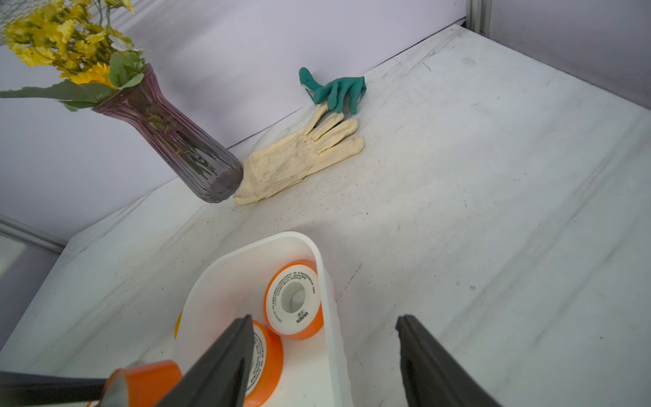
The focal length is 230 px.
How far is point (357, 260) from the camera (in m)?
0.27
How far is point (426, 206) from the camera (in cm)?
27.3
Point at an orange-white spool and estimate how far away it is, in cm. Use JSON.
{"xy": [292, 295], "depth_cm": 25.8}
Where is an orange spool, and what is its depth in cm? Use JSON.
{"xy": [268, 345], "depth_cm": 22.8}
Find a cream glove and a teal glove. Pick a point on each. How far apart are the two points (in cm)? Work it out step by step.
Cream glove: pixel (276, 167), depth ≈ 43.2 cm
Teal glove: pixel (337, 88), depth ≈ 40.4 cm
Gap across the image ≈ 17.0 cm
Depth gap = 43.2 - 40.4 = 2.8 cm
Distance = √(gap across the image² + depth gap²) = √(17.0² + 2.8²) = 17.2 cm
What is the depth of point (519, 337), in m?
0.18
